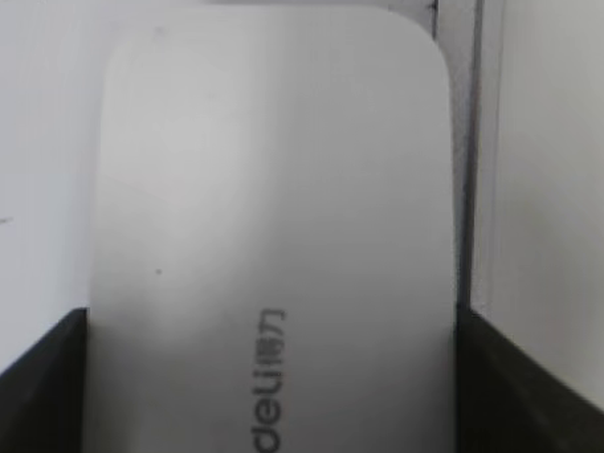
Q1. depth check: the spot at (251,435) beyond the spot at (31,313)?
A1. no

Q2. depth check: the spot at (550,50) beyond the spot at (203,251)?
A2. yes

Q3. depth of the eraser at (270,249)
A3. 10.4 cm

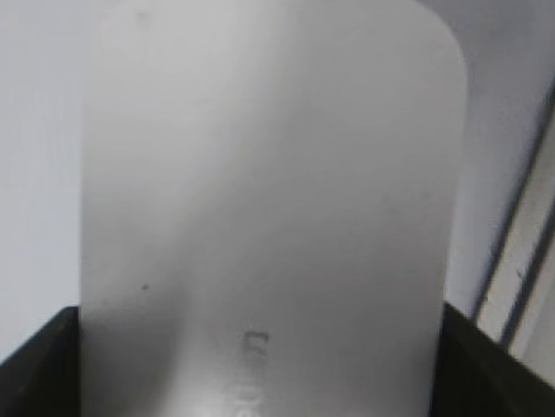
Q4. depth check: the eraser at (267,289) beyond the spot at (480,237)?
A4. no

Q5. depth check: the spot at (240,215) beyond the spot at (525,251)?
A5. no

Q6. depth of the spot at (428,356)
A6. 10.3 cm

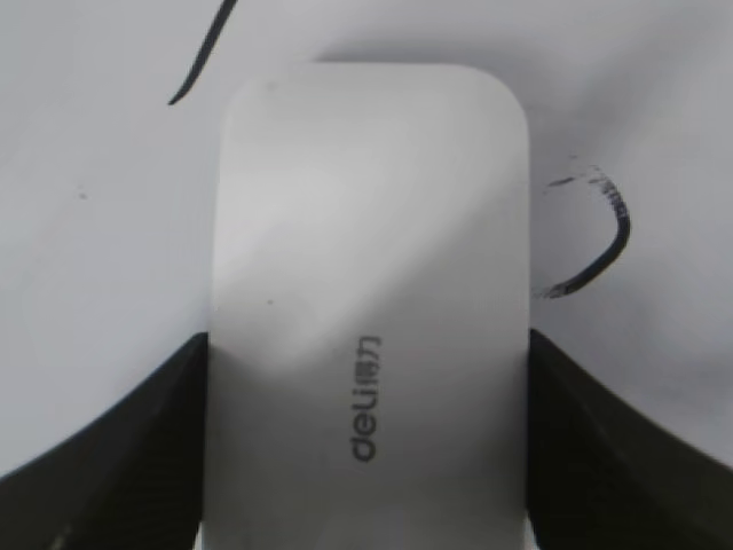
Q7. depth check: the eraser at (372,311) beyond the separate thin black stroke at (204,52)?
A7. no

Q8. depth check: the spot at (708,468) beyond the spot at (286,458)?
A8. no

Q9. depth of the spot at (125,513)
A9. 7.0 cm

